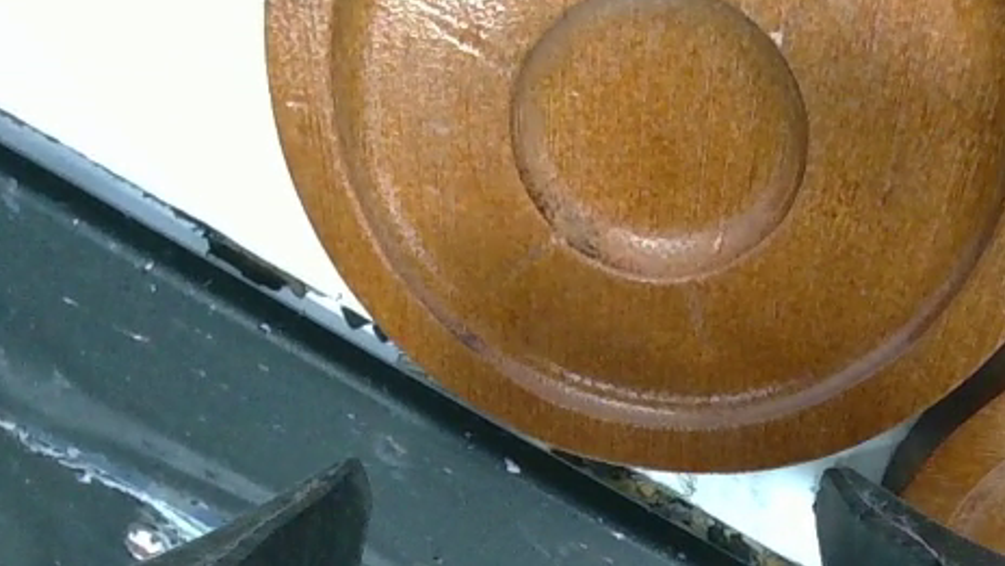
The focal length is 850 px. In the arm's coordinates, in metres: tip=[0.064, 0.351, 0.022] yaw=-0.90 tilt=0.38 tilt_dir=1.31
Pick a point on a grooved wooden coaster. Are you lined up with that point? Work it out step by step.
Grooved wooden coaster: pixel (674, 144)
Spot straight below the gripper: (603, 452)
Error right in the picture ~ 0.014 m
Error up in the picture ~ 0.061 m
Picture right, in the arm's axes = (cos(yaw), sin(yaw)) = (cos(-0.90), sin(-0.90)) = (0.622, -0.783)
Picture up, in the arm's axes = (-sin(yaw), cos(yaw)) = (0.783, 0.622)
Move = error right * picture right + error up * picture up = 0.014 * (0.622, -0.783) + 0.061 * (0.783, 0.622) = (0.056, 0.027) m
New position = tip + move = (0.064, 0.351) + (0.056, 0.027) = (0.120, 0.378) m
Length of the move = sqrt(0.056**2 + 0.027**2) = 0.062 m
Lined up (within 0.02 m)? 0.062 >= 0.02, so no
